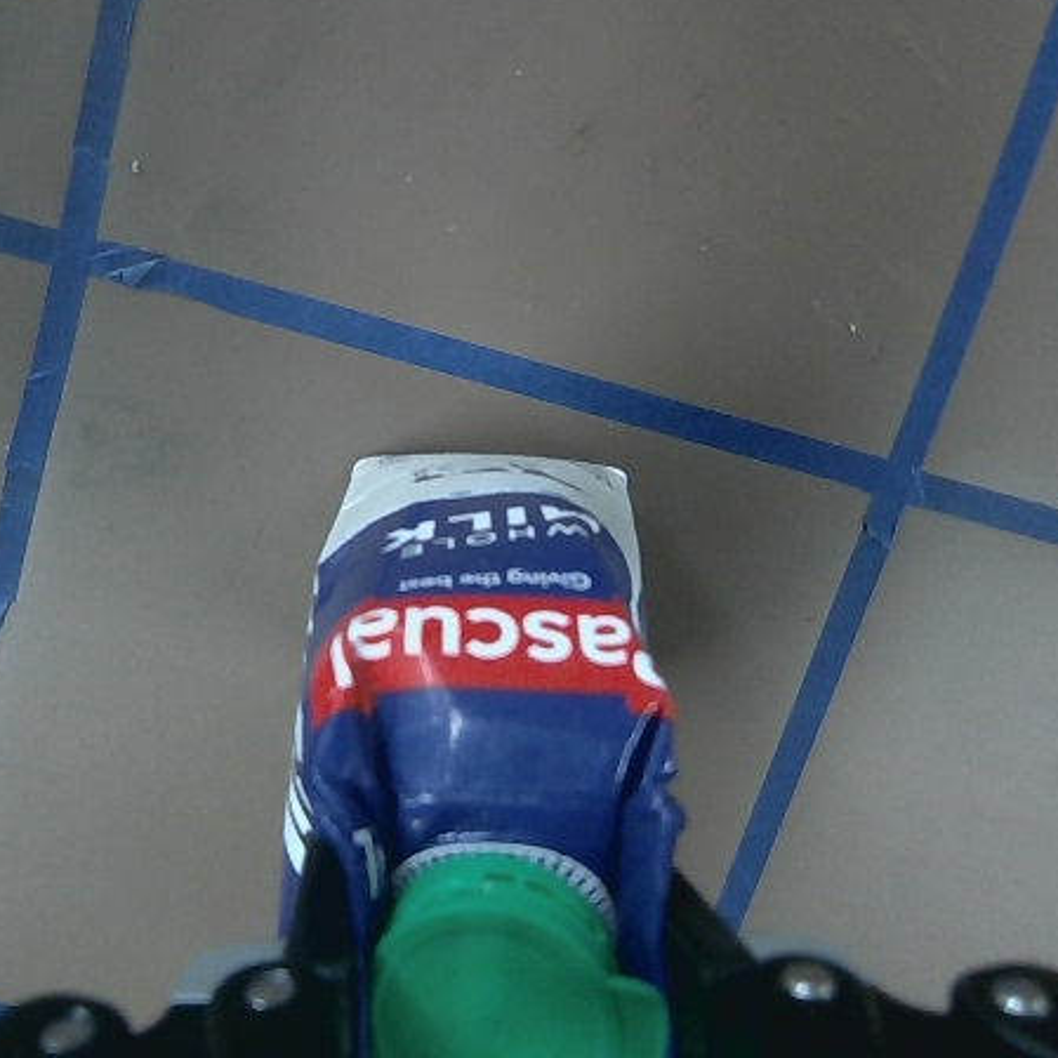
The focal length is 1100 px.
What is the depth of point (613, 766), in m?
0.141
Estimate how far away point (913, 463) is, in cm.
30.0
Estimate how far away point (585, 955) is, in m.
0.127
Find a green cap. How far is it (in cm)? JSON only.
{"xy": [493, 953], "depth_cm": 12.5}
